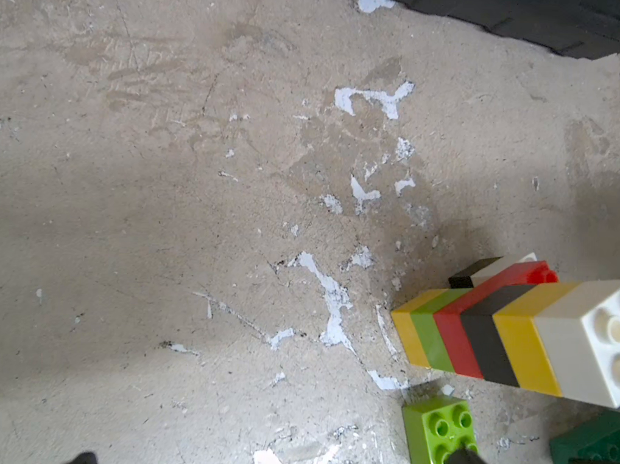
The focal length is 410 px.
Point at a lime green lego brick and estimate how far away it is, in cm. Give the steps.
Position in the image: (438, 420)
Edges: (407, 441), (473, 430)
Span in pixels = √((473 − 407)² + (441 − 430)²) = 67 px
Real span ≈ 3.6 cm
Distance from the camera = focal length × real span ÷ span in pixels = 410 × 3.6 ÷ 67 = 22.0 cm
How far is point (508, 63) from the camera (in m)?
0.304
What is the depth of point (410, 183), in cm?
26.3
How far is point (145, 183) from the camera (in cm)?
21.1
